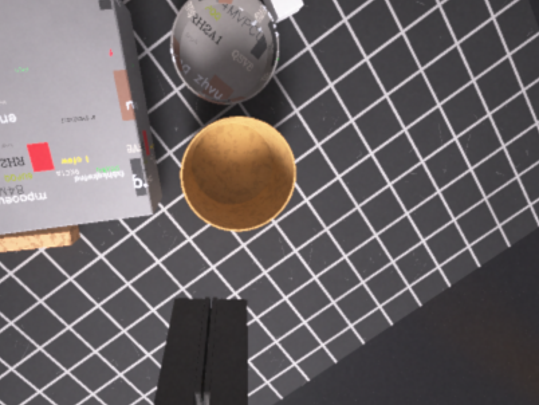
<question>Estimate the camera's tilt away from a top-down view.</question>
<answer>19 deg</answer>
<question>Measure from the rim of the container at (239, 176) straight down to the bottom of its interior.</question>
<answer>5 cm</answer>
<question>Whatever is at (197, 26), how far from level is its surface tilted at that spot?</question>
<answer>1 deg</answer>
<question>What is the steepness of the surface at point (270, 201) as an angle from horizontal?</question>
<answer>86 deg</answer>
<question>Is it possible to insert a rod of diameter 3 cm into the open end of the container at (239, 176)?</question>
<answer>yes</answer>
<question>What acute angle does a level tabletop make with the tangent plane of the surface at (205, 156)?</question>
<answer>0 deg</answer>
